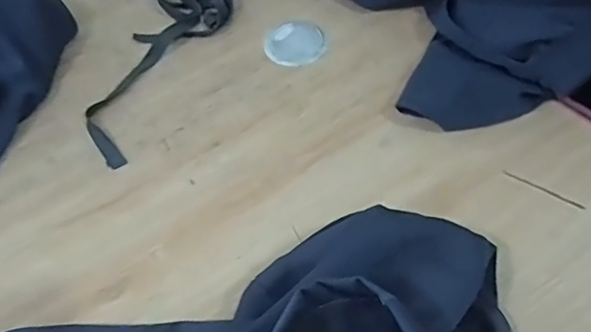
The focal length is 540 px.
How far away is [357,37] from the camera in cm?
57.6

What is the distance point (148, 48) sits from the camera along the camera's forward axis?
584mm

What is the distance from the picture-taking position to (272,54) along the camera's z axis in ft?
1.877

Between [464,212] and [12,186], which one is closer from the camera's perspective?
[464,212]

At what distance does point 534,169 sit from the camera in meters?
0.463

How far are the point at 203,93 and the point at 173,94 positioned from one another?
0.100ft

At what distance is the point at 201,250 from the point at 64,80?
25.3cm

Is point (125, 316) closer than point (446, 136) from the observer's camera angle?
Yes

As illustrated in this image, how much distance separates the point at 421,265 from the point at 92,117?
0.346 meters

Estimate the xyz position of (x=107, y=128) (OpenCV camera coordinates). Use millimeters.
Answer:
(-183, -36, 528)

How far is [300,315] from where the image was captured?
0.318 meters

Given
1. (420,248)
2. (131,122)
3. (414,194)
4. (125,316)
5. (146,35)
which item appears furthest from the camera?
(146,35)

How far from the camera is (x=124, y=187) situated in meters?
0.497

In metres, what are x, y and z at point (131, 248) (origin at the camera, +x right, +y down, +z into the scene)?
(-0.139, 0.070, 0.461)

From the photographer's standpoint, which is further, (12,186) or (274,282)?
(12,186)

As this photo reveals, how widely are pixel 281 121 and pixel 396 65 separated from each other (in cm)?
13.1

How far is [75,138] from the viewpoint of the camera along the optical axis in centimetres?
52.7

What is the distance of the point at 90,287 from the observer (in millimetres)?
441

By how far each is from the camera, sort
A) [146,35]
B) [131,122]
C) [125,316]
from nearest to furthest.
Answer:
[125,316] → [131,122] → [146,35]

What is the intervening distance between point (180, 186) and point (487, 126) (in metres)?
0.281

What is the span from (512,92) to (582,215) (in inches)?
4.70

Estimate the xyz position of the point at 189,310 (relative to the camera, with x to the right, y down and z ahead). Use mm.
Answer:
(-83, 113, 423)

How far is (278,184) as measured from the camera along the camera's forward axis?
48.3 cm
